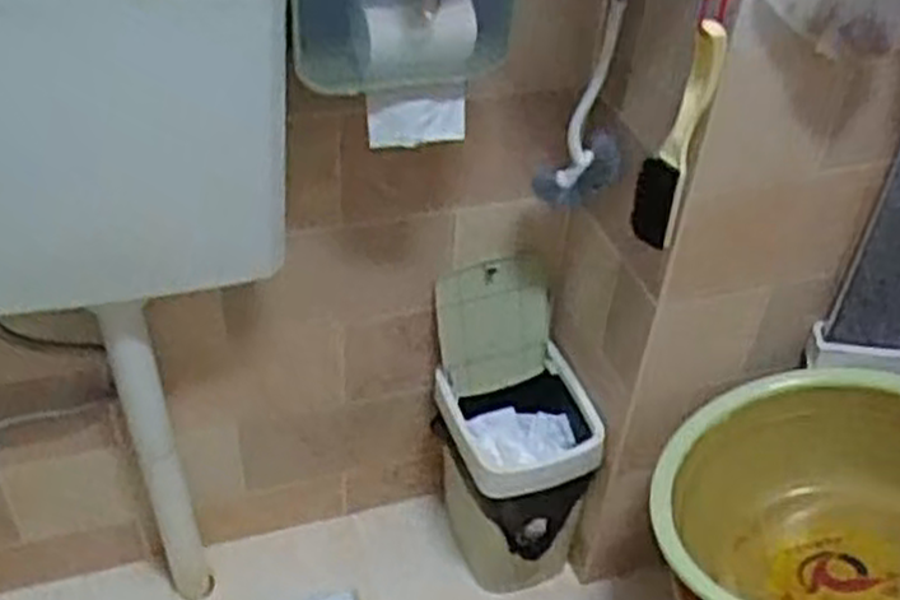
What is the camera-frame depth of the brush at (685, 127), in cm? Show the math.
Opposite edges: (715, 19), (640, 242)
Actual span across the view ≈ 23.2 cm
Apparent span = √((715 − 640)² + (242 − 19)²) = 235 px
Focal length ≈ 1000 px
Distance = focal length × actual span ÷ apparent span = 1000 × 23.2 ÷ 235 = 98.7 cm
